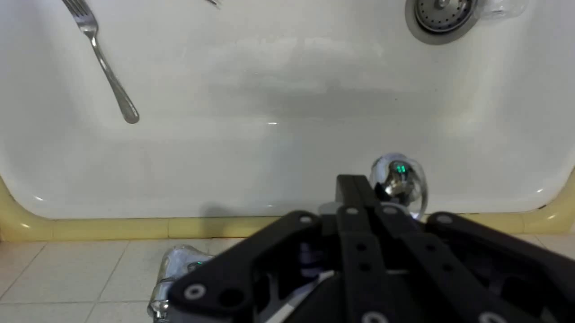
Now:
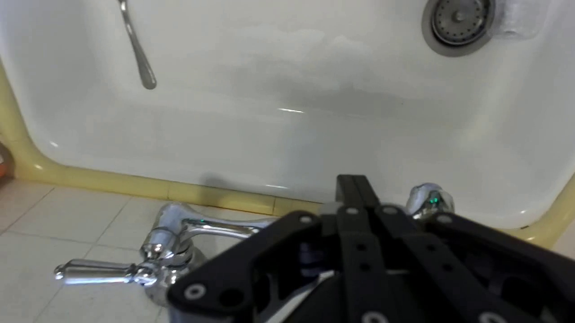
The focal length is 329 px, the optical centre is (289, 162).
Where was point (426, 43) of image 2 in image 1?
[411, 34]
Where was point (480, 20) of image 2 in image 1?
[464, 4]
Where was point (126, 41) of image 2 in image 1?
[101, 77]
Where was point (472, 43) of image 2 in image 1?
[458, 28]
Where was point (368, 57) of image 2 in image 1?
[354, 57]
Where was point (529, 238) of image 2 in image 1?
[547, 219]
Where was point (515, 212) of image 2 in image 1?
[530, 193]
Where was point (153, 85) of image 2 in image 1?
[136, 119]
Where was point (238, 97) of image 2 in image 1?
[225, 117]
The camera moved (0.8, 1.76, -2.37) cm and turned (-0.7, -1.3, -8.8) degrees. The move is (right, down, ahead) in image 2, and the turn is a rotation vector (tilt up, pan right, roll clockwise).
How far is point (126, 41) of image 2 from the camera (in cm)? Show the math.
Match in image 1: (101, 77)
Lens distortion: small
Corrected for the turn = (101, 77) rotated by (0.7, 1.3, 8.8) degrees = (125, 47)
Shift in y = 47 - 41 = 6 px, too small to triangulate
Depth by eye ≈ 52.5 cm
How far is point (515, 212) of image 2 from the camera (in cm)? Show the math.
Match in image 1: (530, 193)
Lens distortion: small
Corrected for the turn = (530, 193) rotated by (0.7, 1.3, 8.8) degrees = (534, 227)
Shift in x = 534 - 515 = 19 px
Pixels from centre = 534 - 289 = 245 px
Depth = (focal length * move right - pixels from centre * move ahead) / shift = (329 * 0.8 - 245 * (-2.37)) / 19 = (263.2 - (-580.65)) / 19 = 843.85 / 19 = 44.4 cm
